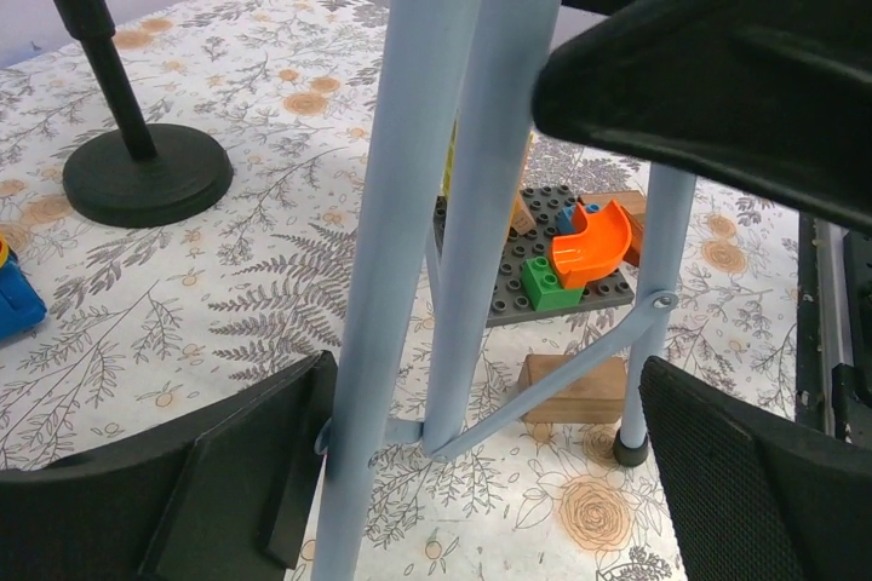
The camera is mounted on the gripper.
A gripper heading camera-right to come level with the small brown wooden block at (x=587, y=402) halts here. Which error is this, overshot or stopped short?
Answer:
Stopped short.
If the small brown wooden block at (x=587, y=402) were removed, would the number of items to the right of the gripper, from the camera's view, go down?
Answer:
Yes.
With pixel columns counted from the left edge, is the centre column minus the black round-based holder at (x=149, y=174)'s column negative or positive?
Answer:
Positive.
